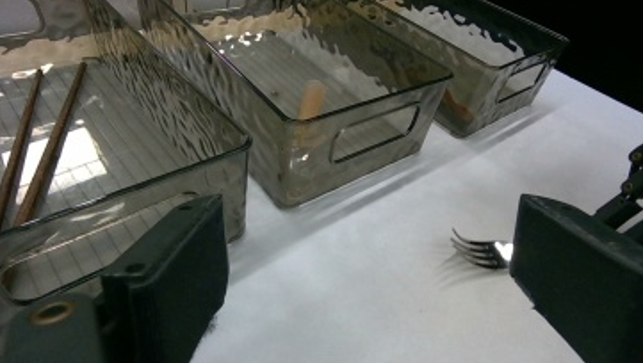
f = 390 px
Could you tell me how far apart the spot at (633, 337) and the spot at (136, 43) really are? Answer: 0.307 m
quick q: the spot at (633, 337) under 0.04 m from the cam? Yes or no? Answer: no
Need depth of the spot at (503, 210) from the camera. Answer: 0.303 m
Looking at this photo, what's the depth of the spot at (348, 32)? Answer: 0.372 m
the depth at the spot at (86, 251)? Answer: 0.225 m
